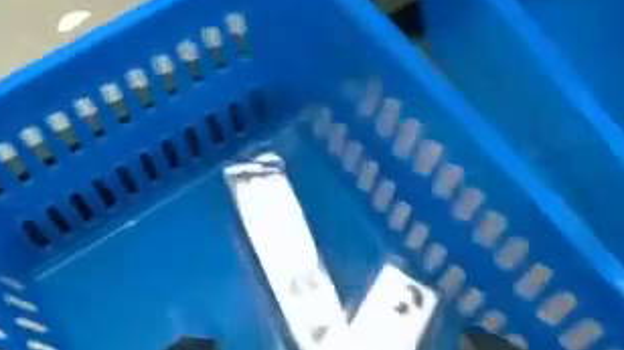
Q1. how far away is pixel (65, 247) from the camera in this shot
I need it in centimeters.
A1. 17.5

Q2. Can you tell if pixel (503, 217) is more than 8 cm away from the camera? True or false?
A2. True

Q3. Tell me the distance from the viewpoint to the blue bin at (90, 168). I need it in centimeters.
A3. 16.4

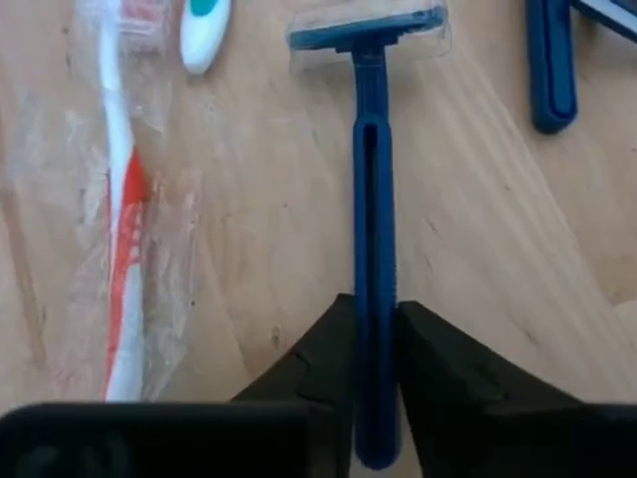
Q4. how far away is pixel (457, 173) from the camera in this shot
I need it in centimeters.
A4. 10.1

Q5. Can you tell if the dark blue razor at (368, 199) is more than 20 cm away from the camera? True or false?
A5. False

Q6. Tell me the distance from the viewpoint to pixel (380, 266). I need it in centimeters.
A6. 9.3

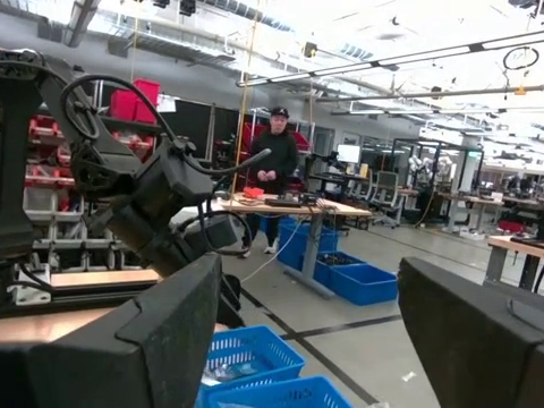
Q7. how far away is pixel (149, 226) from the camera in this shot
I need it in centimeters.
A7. 42.0

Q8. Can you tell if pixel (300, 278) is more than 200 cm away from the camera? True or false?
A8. True

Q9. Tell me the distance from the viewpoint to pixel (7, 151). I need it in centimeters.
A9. 53.1

